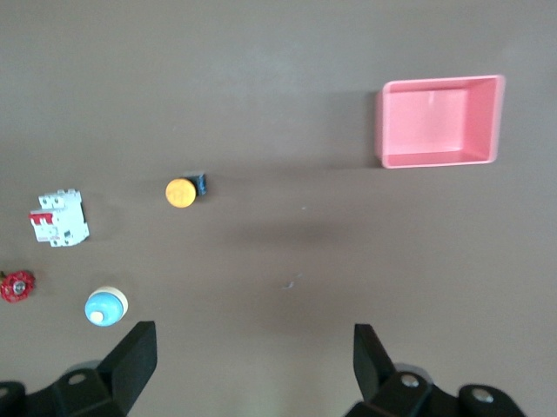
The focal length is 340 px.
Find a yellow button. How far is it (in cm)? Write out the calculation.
Location: (180, 188)
Endpoints: (165, 192), (195, 192)
Apparent span = 195 - 165 = 30 px
Actual span ≈ 3.9 cm
Distance from the camera = focal length × actual span / apparent span = 340 × 3.9 / 30 = 44.2 cm
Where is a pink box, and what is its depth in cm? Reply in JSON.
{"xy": [436, 122], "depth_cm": 49.1}
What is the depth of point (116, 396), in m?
0.111
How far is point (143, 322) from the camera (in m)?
0.143
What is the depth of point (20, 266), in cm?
55.9
